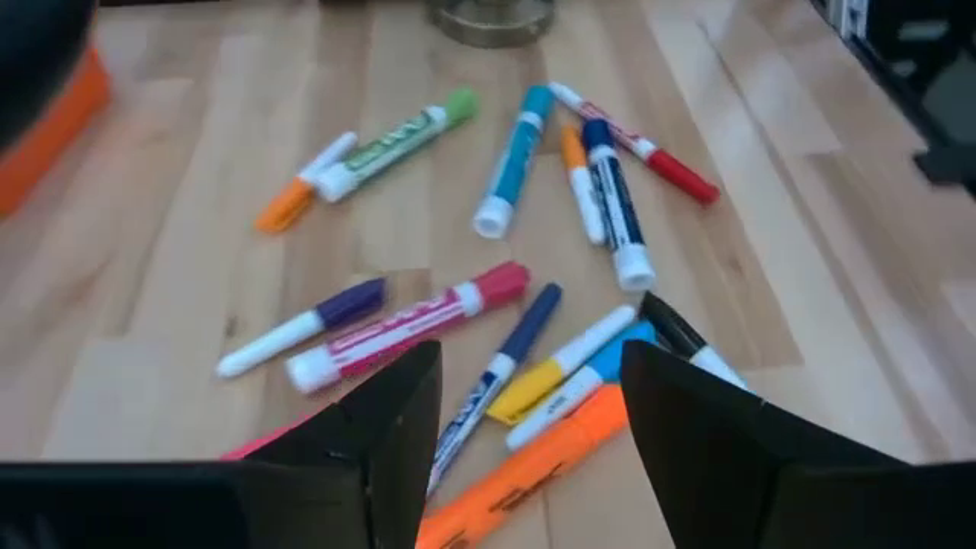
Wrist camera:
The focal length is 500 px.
Per the end effector's camera, does it need to go up or down to point at the orange marker at [462, 523]?
Down
How far must I translate sideways so my jaws align with the orange marker at [462, 523] in metres?
Left 0.021 metres
what is distance of the orange marker at [462, 523] to the camera
(Unit: metres)
About 0.186 metres
Is the pink marker at [371, 345] sitting left or right of the fingertips?
Left
How far must you still advance to be level with the pink marker at [371, 345] in metres?
About 0.108 metres
